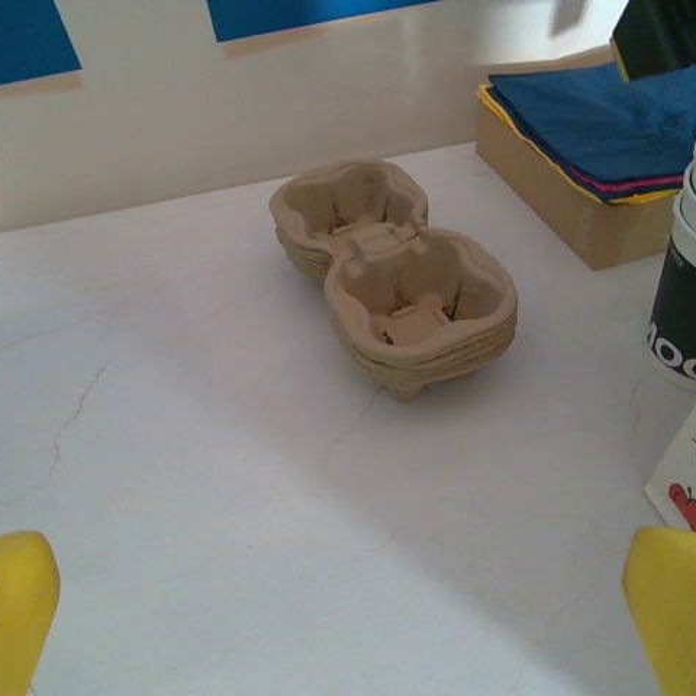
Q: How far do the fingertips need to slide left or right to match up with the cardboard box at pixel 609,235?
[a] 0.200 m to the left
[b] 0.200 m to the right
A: [b]
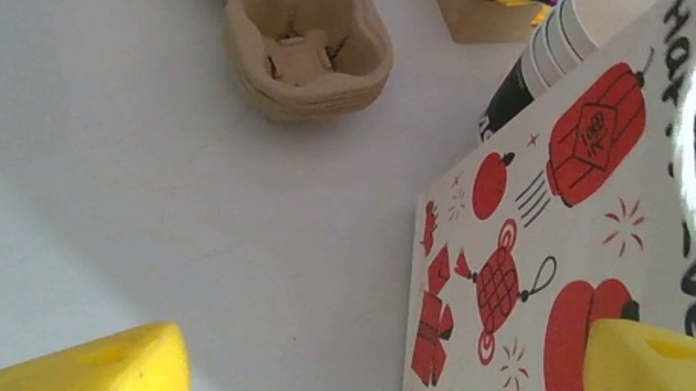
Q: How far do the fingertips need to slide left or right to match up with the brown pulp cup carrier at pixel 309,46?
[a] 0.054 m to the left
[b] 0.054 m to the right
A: [a]
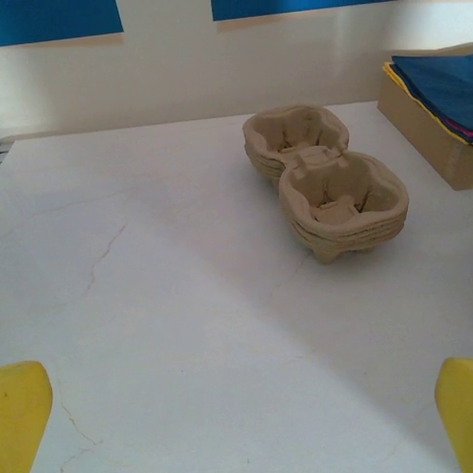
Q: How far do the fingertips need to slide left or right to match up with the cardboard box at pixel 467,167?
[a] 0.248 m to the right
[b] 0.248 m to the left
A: [a]
